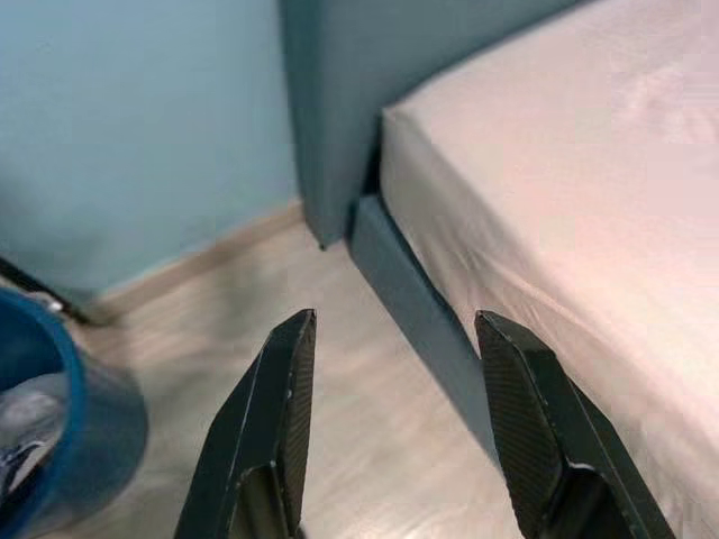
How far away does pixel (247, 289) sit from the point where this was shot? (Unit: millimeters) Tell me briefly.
Relative to the camera, pixel (247, 289) sits at a depth of 851 mm.
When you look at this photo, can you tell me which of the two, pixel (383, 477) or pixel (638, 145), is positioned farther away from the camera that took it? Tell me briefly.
Of pixel (383, 477) and pixel (638, 145), the more remote from the camera is pixel (383, 477).
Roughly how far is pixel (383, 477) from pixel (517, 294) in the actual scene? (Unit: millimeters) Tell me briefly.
As the crow flies, pixel (383, 477) to pixel (517, 294) is 411 mm.
